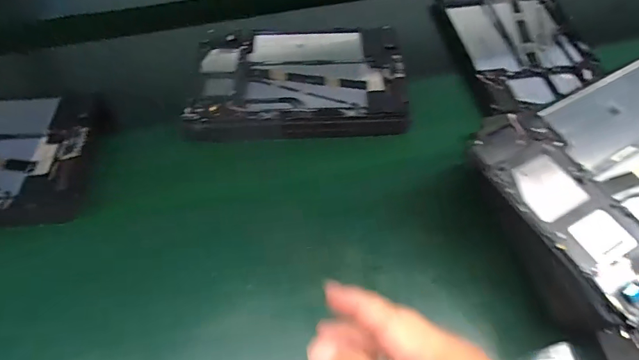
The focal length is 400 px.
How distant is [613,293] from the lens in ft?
0.791

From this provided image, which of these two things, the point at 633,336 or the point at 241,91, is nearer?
the point at 633,336

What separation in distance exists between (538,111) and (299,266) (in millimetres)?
235

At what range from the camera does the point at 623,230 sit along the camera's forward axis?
0.859ft

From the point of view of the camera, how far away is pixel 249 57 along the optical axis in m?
0.485

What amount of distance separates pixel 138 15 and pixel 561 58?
0.605 meters

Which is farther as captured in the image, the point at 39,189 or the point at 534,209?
the point at 39,189

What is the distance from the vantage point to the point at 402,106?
43.2 cm

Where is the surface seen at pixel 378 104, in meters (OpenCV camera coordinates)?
(0.064, -0.081, 0.434)

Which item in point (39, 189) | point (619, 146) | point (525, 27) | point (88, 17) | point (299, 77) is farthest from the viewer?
point (88, 17)

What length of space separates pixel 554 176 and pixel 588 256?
6.0 cm

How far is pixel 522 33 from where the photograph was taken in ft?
1.682

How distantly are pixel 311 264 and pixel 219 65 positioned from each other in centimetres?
26.5

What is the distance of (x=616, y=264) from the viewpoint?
0.820 feet

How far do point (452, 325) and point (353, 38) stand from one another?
13.54 inches

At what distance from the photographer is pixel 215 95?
44.3 cm

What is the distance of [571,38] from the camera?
0.503 metres

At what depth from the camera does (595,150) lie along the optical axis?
292 mm

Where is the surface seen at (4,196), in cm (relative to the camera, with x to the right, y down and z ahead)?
(-29.6, 1.6, 37.7)

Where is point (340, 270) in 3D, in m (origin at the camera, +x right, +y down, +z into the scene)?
(0.019, 0.081, 0.360)

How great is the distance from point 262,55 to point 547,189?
0.346 m

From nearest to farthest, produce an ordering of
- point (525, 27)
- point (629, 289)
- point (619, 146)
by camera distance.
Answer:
point (629, 289), point (619, 146), point (525, 27)

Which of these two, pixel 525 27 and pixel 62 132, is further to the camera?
pixel 525 27
